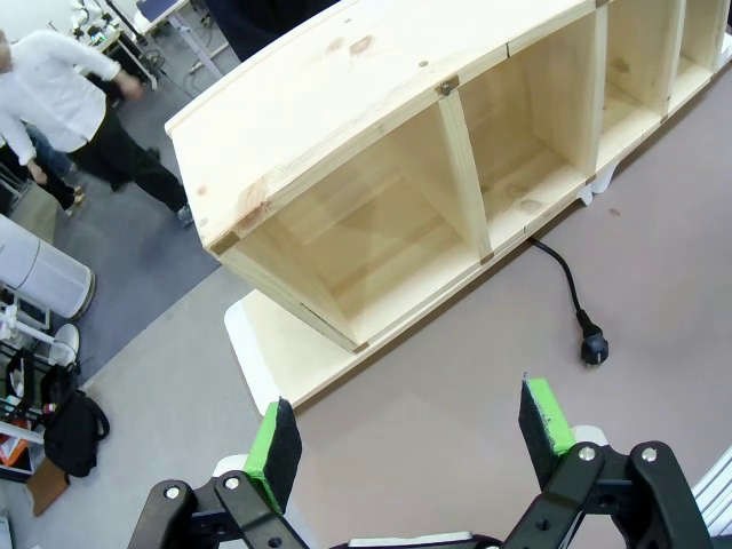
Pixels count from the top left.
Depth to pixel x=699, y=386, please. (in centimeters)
39 centimetres
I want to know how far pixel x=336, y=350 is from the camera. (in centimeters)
53 centimetres
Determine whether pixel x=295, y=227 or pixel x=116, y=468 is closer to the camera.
pixel x=295, y=227
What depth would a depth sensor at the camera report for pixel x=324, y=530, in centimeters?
49 centimetres
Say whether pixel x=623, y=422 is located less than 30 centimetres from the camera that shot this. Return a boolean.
false
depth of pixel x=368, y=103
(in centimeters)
28 centimetres
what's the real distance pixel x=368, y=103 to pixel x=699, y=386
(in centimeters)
50 centimetres
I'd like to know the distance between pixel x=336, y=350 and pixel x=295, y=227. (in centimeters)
18 centimetres
